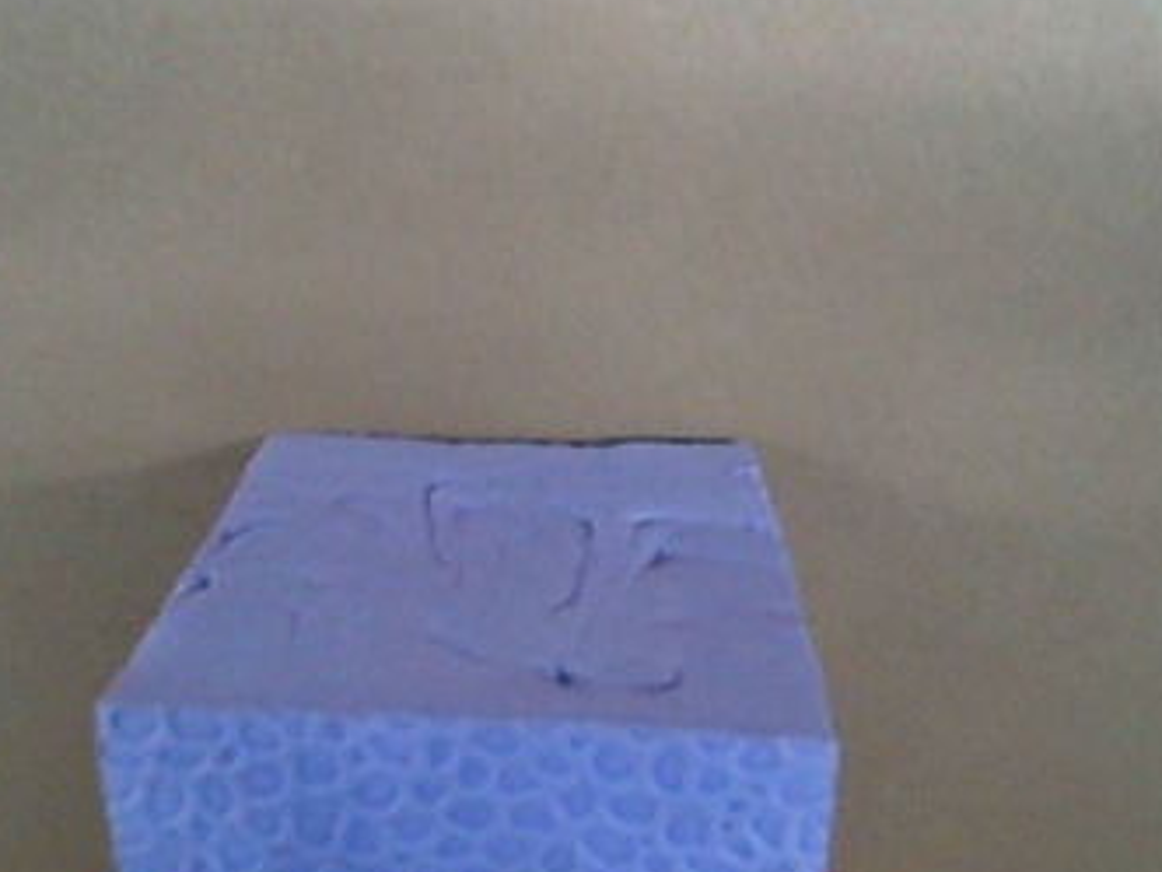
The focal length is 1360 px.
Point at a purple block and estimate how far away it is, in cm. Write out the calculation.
Pixel: (467, 733)
Opposite edges: (113, 833), (827, 833)
Span in pixels = 827 - 113 = 714 px
Real span ≈ 5.8 cm
Distance from the camera = focal length × real span / span in pixels = 1360 × 5.8 / 714 = 11.0 cm
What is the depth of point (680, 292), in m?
0.157
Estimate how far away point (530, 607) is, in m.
0.123
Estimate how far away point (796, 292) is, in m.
0.157
